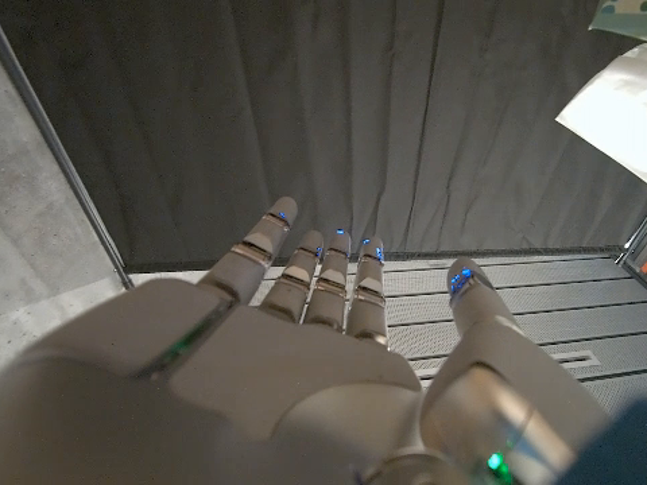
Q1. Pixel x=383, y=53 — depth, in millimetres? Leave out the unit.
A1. 587

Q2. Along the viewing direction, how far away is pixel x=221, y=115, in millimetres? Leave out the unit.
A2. 655

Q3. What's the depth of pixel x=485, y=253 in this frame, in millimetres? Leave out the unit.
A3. 867

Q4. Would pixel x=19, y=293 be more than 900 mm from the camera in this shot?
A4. no

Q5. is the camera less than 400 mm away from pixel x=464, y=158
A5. no

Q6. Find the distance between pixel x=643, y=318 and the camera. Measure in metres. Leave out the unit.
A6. 1.496

